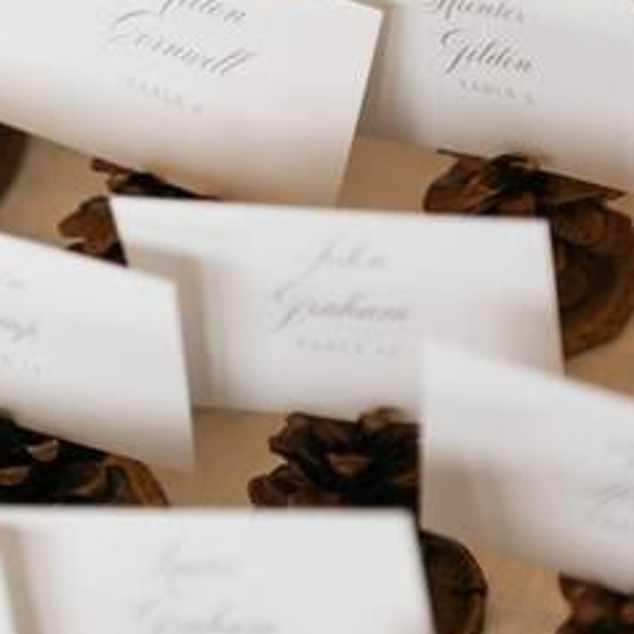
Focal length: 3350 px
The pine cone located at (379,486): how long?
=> Roughly 0.061 m.
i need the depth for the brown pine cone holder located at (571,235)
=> Roughly 0.749 m.
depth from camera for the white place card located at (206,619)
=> Roughly 0.668 m.
